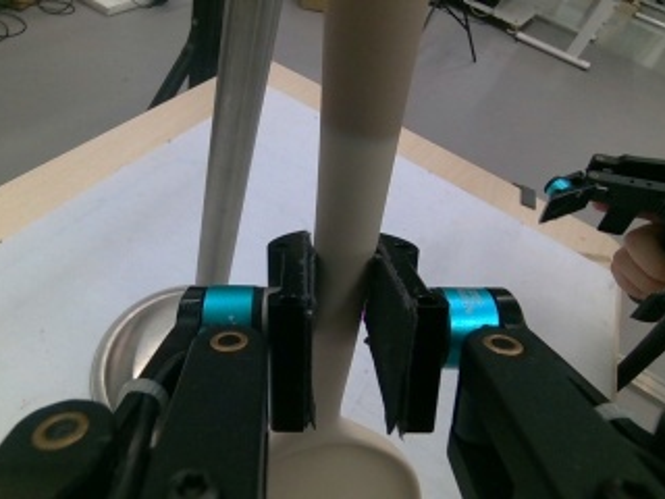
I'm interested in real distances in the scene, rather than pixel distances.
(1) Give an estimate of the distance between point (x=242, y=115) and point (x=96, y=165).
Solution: 35 cm
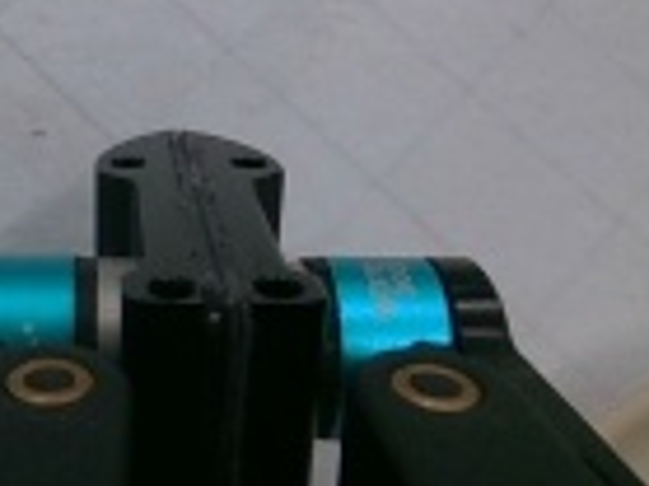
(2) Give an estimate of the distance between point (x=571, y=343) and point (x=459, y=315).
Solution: 5 cm
